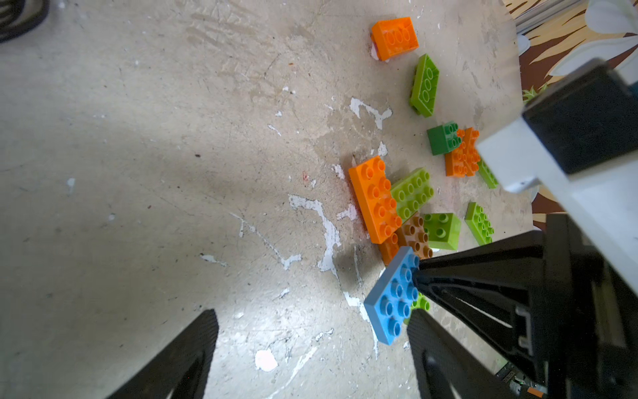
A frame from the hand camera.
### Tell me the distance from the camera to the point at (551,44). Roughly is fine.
Approx. 57 cm.

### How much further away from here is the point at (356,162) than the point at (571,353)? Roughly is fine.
Approx. 10 cm.

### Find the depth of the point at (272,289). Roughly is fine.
Approx. 15 cm.

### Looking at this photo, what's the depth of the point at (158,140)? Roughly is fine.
Approx. 12 cm.

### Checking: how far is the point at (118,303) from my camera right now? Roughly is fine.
Approx. 11 cm.

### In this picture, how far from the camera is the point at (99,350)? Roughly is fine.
Approx. 10 cm.

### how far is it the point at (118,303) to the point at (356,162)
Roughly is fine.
Approx. 18 cm.

